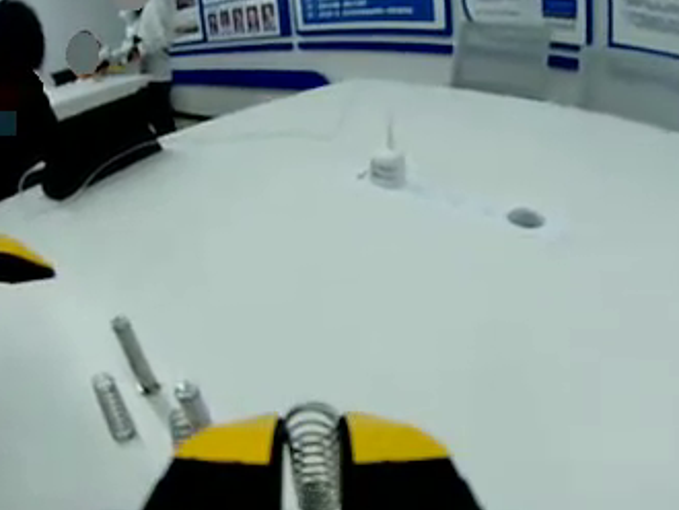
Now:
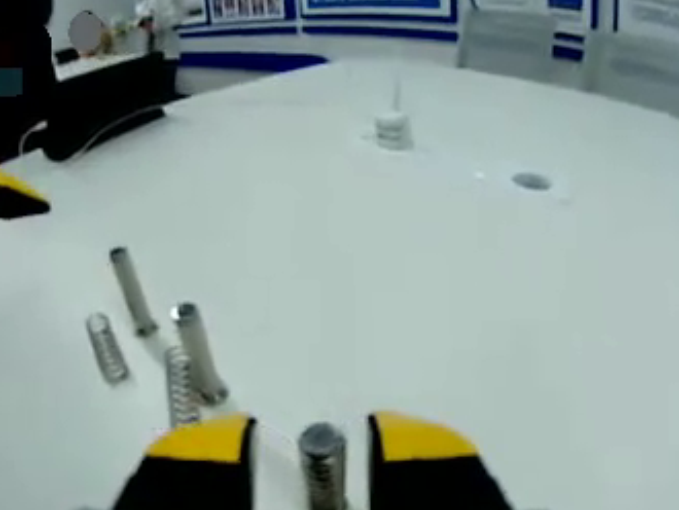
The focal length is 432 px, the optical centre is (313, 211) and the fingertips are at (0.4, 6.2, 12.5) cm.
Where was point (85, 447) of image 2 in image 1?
[97, 499]
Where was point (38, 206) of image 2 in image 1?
[42, 272]
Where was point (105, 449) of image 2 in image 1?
[117, 502]
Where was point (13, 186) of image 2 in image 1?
[18, 253]
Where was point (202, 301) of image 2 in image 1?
[200, 367]
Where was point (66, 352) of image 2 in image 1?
[75, 406]
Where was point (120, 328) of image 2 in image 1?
[125, 387]
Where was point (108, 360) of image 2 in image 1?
[115, 419]
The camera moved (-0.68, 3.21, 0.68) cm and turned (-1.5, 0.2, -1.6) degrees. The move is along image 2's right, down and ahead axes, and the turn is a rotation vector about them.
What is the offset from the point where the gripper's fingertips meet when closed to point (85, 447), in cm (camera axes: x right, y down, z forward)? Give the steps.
Same point in image 1: (97, 499)
Lens distortion: too large to triangulate
Depth by eye ≈ 16.8 cm
Right of the camera ≈ -11.2 cm
Down from the camera ≈ 11.6 cm
From the fingertips = (right, down, depth) - fingertips = (-11.2, 11.6, 16.8) - (0.4, 6.2, 12.5) = (-11.6, 5.4, 4.3) cm
Would the fingertips close on that exact spot? no
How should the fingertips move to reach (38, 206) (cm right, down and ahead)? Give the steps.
Same point in image 1: (42, 272)
Lens distortion: too large to triangulate
Depth by eye ≈ 22.8 cm
Right of the camera ≈ -17.0 cm
Down from the camera ≈ -0.3 cm
From the fingertips = (right, down, depth) - fingertips = (-17.0, -0.3, 22.8) - (0.4, 6.2, 12.5) = (-17.4, -6.5, 10.3) cm
Would the fingertips close on that exact spot? no
